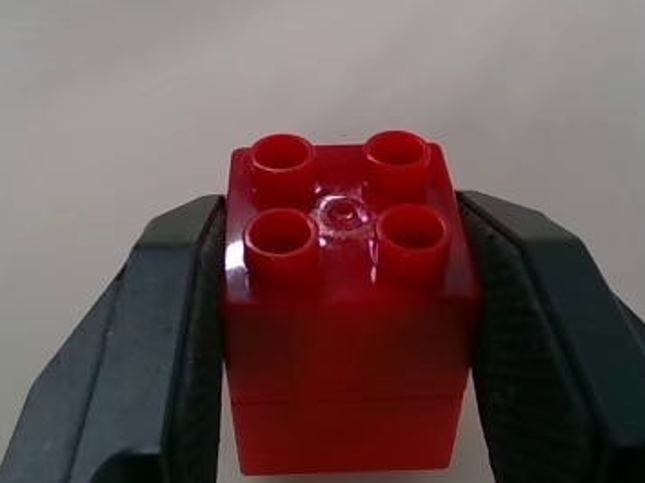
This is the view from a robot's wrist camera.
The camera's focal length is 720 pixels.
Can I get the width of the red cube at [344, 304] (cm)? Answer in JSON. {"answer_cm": 2.9}
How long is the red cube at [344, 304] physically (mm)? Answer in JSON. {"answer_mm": 46}
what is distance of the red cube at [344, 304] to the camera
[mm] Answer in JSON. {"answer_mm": 80}
